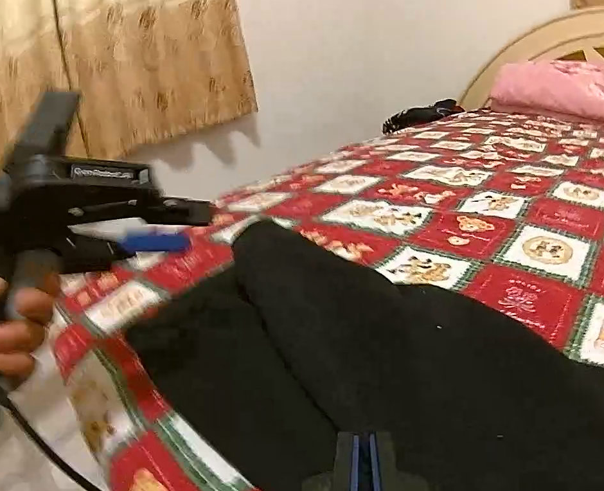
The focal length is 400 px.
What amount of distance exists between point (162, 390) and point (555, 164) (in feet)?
2.28

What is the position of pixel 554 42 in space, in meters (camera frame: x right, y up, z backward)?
(1.024, 0.975, -1.318)

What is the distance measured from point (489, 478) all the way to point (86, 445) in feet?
0.84

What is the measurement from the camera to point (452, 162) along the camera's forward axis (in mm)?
661

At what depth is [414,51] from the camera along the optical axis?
6.146 ft

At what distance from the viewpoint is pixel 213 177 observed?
155.0 cm

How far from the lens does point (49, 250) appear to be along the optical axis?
0.20 meters

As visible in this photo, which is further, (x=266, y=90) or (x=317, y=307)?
(x=266, y=90)

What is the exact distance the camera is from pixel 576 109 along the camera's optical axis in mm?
1064

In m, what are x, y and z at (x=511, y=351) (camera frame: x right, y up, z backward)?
(0.116, -0.056, -0.192)

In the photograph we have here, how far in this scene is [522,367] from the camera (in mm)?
182

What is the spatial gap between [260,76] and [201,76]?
32.1 centimetres

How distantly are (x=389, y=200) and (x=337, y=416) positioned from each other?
36.8 centimetres

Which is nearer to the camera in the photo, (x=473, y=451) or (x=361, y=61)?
(x=473, y=451)

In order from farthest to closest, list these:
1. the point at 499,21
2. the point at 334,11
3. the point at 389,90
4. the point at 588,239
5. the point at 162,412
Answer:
the point at 389,90 > the point at 334,11 > the point at 499,21 > the point at 588,239 > the point at 162,412

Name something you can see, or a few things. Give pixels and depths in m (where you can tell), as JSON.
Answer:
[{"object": "pink folded blanket", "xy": [565, 88], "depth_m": 1.088}, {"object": "cable", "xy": [94, 490]}]

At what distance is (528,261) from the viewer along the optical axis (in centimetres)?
30.9

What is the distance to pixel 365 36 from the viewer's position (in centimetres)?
194.0
